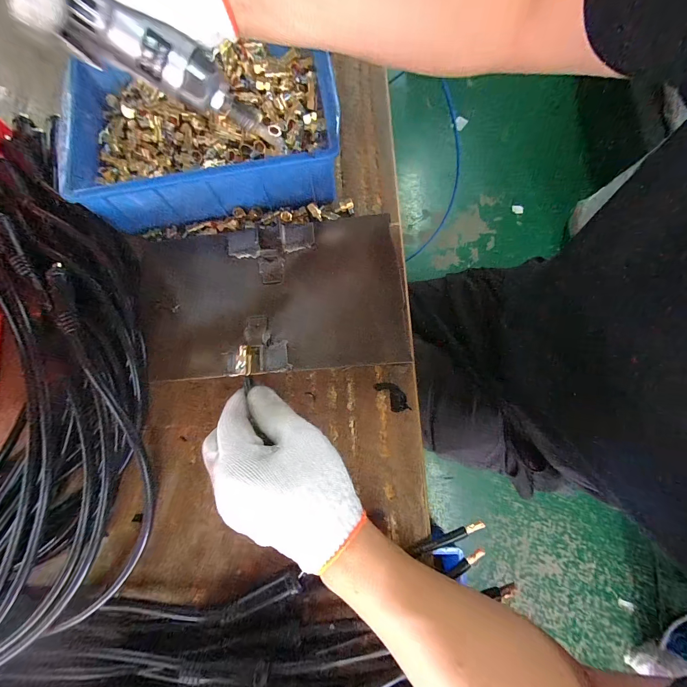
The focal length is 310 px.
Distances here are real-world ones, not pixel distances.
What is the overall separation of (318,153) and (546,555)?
1.251 metres

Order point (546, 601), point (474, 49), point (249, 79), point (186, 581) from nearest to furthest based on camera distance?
point (474, 49) < point (186, 581) < point (249, 79) < point (546, 601)

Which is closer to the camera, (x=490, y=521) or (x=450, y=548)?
(x=450, y=548)

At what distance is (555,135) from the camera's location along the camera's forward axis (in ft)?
3.700

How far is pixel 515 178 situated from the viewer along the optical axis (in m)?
1.229

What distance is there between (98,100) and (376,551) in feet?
1.885

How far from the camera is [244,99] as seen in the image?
13.85 inches

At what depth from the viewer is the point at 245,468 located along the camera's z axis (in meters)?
0.211

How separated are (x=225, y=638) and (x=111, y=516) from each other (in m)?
0.162

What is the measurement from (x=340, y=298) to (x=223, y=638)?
323 millimetres

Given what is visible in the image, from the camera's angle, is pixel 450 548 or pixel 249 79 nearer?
pixel 249 79

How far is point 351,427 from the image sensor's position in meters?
0.328

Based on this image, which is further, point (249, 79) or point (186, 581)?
point (249, 79)

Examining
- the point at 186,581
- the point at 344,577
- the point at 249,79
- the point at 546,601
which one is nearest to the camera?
the point at 344,577

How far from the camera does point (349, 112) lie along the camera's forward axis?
1.412ft

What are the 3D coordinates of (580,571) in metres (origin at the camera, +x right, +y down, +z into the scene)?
(0.722, 0.696, 0.941)

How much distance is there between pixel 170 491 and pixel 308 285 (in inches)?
10.24

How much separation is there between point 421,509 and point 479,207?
125.9 cm

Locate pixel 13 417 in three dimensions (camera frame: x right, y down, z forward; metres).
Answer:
(-0.369, 0.083, 0.345)

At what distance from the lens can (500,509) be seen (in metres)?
1.002

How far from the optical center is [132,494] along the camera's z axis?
0.318 m

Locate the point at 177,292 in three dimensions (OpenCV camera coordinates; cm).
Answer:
(-19.3, -5.9, 35.8)

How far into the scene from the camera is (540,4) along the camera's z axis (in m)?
0.244
